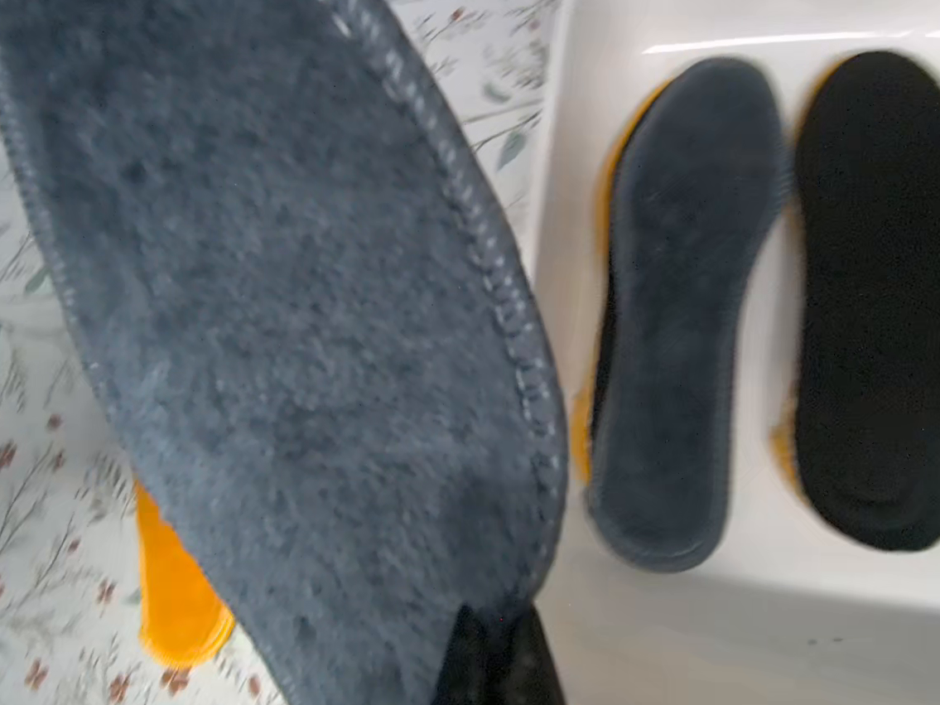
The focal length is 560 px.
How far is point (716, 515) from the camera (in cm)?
23.7
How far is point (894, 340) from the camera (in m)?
0.239
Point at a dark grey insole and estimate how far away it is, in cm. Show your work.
Location: (703, 163)
Opposite edges: (629, 560), (723, 58)
Apparent size = √((723 - 629)² + (560 - 58)²) = 511 px
Actual size ≈ 25.8 cm
Depth = focal length × actual size / apparent size = 560 × 25.8 / 511 = 28.3 cm
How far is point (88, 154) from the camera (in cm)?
9.9
